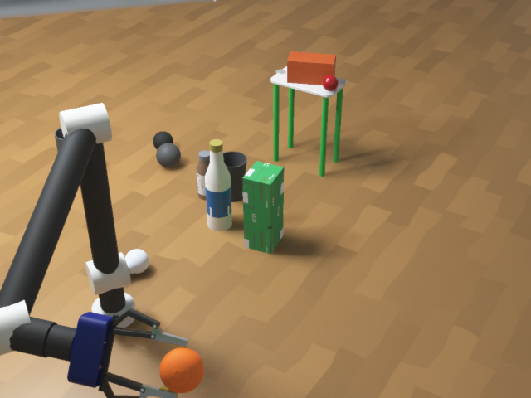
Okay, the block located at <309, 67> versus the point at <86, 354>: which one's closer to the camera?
The point at <86, 354>.
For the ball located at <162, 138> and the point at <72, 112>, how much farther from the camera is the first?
0.81 metres.
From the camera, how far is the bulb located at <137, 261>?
1.66 metres.
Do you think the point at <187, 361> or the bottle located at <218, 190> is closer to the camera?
The point at <187, 361>.
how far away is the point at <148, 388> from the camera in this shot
1.05 metres.
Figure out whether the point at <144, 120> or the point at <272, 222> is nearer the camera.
The point at <272, 222>.
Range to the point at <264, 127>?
2.23 metres.
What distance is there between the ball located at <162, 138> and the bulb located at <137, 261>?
0.52 metres.
